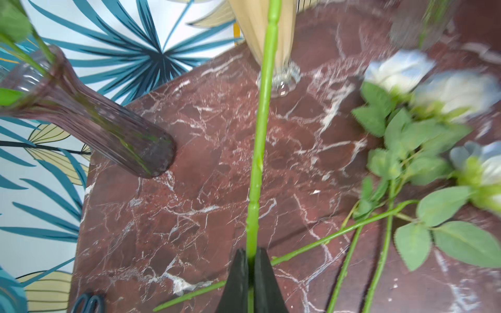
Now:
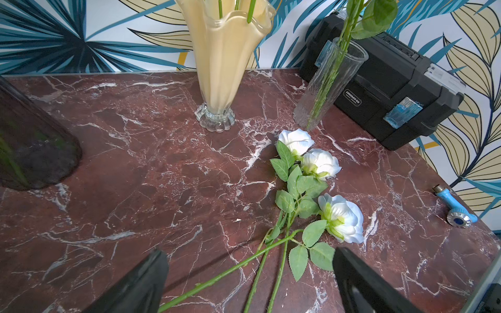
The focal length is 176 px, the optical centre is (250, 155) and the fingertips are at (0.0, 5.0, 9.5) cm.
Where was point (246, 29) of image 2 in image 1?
out of view
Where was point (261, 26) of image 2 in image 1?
out of view
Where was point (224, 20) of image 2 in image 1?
out of view
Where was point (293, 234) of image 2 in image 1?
[399, 208]
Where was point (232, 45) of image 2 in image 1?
out of view
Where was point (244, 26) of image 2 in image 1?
out of view
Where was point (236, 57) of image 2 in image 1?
out of view
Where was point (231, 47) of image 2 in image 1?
out of view
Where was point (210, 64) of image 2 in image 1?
[249, 14]
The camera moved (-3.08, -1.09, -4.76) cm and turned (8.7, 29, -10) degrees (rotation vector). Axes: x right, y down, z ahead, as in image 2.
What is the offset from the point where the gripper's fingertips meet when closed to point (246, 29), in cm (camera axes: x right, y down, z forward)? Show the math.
In image 1: out of view, so can't triangulate
Estimated depth ~ 23.7 cm
Right of the camera ~ -0.5 cm
Down from the camera ~ -16.0 cm
Offset = (right, down, depth) - fingertips = (-0.5, -16.0, 23.7) - (0.0, 5.0, 9.5) = (-0.5, -21.0, 14.2) cm
Is that point where the fingertips would close? no
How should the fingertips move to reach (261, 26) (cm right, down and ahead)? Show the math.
In image 1: out of view, so can't triangulate
Estimated depth ~ 24.0 cm
Right of the camera ~ 1.6 cm
Down from the camera ~ -16.6 cm
Offset = (right, down, depth) - fingertips = (1.6, -16.6, 24.0) - (0.0, 5.0, 9.5) = (1.6, -21.6, 14.5) cm
Is that point where the fingertips would close? no
